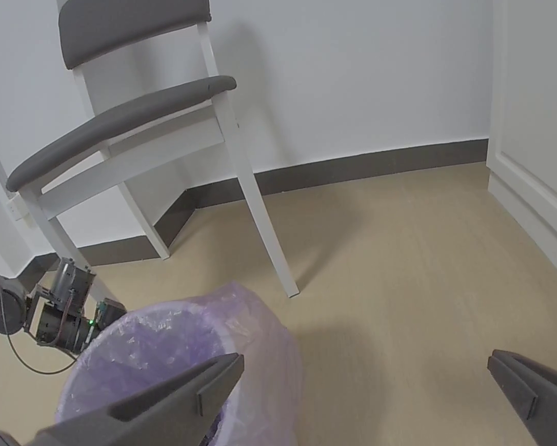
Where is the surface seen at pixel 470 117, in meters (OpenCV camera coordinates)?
(0.621, -0.372, 0.698)

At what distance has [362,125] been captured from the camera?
0.808m

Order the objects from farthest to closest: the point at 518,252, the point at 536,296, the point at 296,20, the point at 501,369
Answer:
the point at 296,20
the point at 518,252
the point at 536,296
the point at 501,369

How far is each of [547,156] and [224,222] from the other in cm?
92.6

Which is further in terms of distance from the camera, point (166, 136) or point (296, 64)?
point (296, 64)

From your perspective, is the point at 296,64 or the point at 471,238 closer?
the point at 471,238

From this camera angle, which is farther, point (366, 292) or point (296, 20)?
point (296, 20)

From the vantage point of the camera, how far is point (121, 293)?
0.782m

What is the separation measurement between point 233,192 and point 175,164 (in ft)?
0.800

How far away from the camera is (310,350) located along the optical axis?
1.464ft

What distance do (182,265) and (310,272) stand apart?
407 mm

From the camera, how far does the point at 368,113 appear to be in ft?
2.559

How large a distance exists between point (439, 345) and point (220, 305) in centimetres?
34.7

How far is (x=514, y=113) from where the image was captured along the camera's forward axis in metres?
0.410

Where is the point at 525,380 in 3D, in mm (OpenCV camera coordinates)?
(69, 48, 47)

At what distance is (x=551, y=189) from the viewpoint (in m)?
0.330

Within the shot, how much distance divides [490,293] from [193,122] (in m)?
0.588

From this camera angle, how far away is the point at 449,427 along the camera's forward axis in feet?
0.831

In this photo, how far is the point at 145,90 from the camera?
0.866m

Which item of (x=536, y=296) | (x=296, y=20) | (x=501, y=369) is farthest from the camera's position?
(x=296, y=20)

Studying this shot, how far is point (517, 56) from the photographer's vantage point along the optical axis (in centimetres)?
34.6

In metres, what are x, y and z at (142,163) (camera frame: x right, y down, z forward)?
(-0.199, -0.082, 0.379)

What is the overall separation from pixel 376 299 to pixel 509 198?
0.459m
